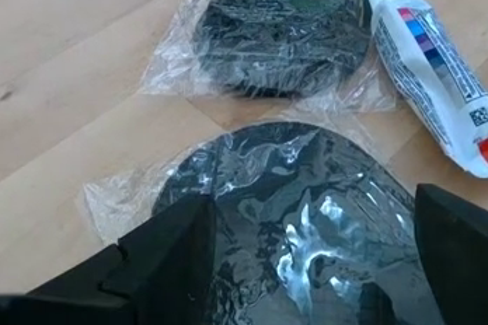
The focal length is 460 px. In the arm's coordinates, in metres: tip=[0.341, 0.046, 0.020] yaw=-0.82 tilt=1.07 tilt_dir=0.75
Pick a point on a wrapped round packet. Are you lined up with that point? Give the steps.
Wrapped round packet: at (300, 230)
Spot straight below the gripper: (307, 239)
Gap right in the image ≈ -0.002 m
Gap up in the image ≈ 0.003 m
Image right, in the arm's axes = (cos(yaw), sin(yaw)) = (cos(-0.82), sin(-0.82)) = (0.682, -0.731)
Image up, in the arm's axes = (-sin(yaw), cos(yaw)) = (0.731, 0.682)
Move = gap right × image right + gap up × image up = -0.002 × (0.682, -0.731) + 0.003 × (0.731, 0.682) = (0.001, 0.004) m
Target = tip + move = (0.341, 0.046) + (0.001, 0.004) = (0.342, 0.050) m
Distance to move = √(0.001² + 0.004²) = 0.004 m
Lined up (within 0.02 m)? 0.004 < 0.02, so yes
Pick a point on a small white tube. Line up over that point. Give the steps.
Small white tube: at (434, 74)
Spot straight below the gripper: (307, 239)
Gap right in the image ≈ 0.042 m
Gap up in the image ≈ 0.050 m
Image right, in the arm's axes = (cos(yaw), sin(yaw)) = (cos(-0.82), sin(-0.82)) = (0.682, -0.731)
Image up, in the arm's axes = (-sin(yaw), cos(yaw)) = (0.731, 0.682)
Move = gap right × image right + gap up × image up = 0.042 × (0.682, -0.731) + 0.050 × (0.731, 0.682) = (0.065, 0.003) m
Target = tip + move = (0.341, 0.046) + (0.065, 0.003) = (0.406, 0.049) m
Distance to move = √(0.065² + 0.003²) = 0.065 m
Lined up before moving (within 0.02 m)? 0.065 ≥ 0.02, so no
